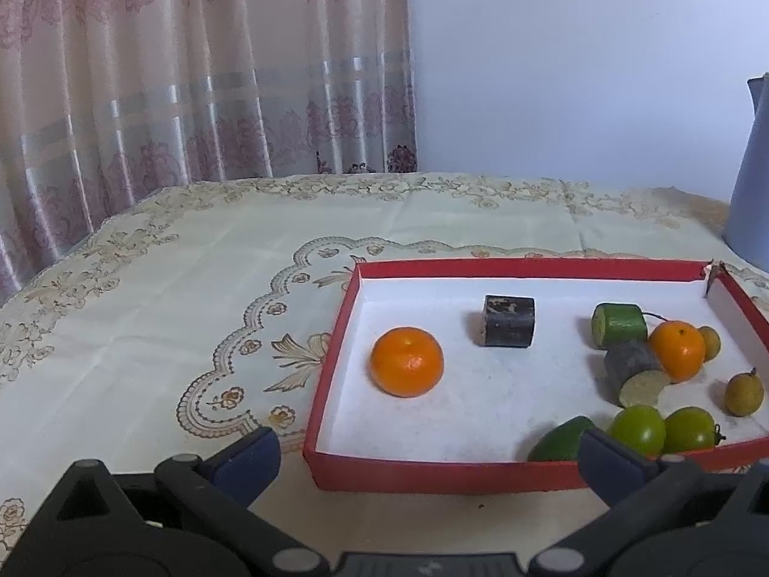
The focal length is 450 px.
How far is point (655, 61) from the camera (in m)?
0.877
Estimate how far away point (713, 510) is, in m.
0.076
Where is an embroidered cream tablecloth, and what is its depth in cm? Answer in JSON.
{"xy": [141, 312], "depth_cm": 36.1}
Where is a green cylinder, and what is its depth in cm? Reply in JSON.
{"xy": [618, 325], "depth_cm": 28.5}
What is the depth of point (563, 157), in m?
1.123
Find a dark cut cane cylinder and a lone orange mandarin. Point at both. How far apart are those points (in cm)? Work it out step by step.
Dark cut cane cylinder: pixel (507, 320), depth ≈ 28.9 cm
Lone orange mandarin: pixel (406, 361), depth ≈ 26.0 cm
Difference across the image ≈ 6.8 cm
Depth difference = 28.9 − 26.0 = 2.9 cm
Distance = √(difference across the image² + depth difference²) = √(6.8² + 2.9²) = 7.4 cm
